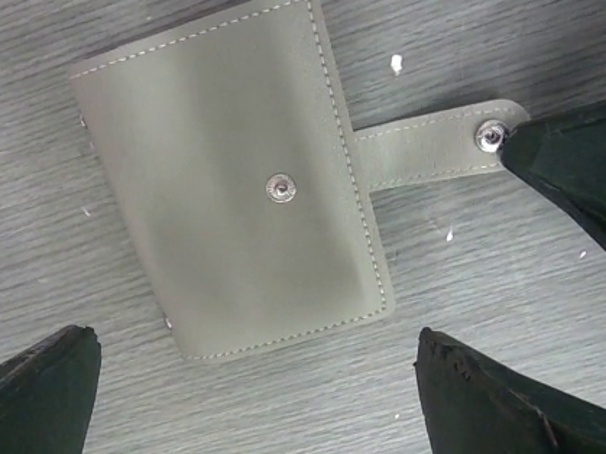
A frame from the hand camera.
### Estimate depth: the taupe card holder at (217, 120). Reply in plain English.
I'd say 16.8 centimeters.

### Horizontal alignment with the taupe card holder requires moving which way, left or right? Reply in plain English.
Left, that's it.

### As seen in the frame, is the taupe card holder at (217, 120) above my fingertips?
Yes.

